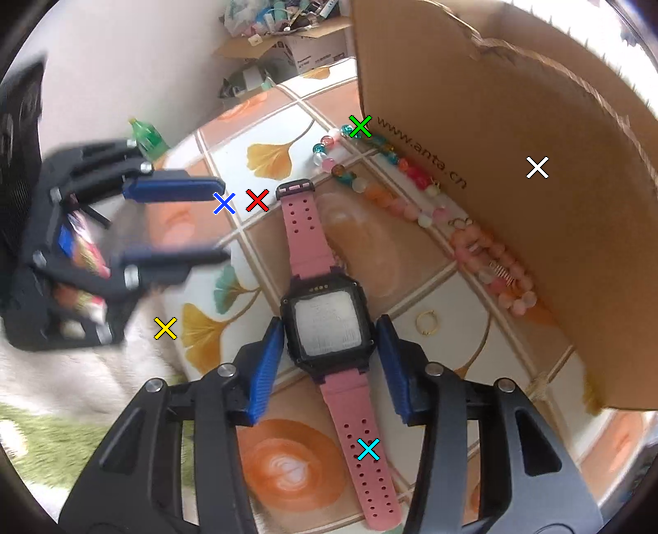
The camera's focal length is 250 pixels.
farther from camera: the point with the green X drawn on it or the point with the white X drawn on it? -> the point with the green X drawn on it
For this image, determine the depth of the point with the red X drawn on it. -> around 17.3 cm
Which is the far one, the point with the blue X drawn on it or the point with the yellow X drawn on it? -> the point with the blue X drawn on it
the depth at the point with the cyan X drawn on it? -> around 10.2 cm
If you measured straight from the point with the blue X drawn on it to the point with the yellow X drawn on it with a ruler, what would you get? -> around 10.3 cm
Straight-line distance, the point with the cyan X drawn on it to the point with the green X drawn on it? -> around 21.6 cm
